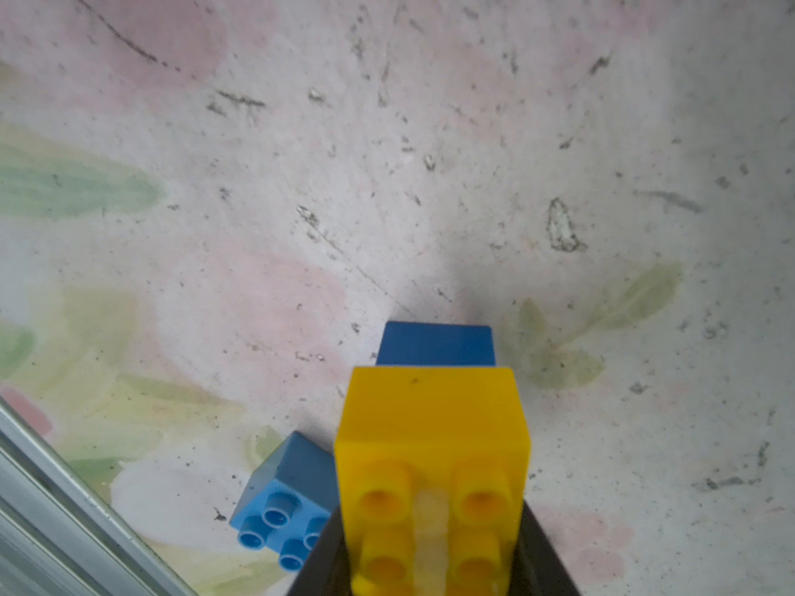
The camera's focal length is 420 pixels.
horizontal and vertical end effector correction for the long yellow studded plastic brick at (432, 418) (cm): 0.1 right / 3.5 up
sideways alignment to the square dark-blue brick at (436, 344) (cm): 0.3 right
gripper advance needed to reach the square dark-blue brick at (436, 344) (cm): 3.8
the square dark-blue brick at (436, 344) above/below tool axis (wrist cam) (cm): 2.1 up
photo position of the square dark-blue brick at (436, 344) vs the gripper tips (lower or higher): higher
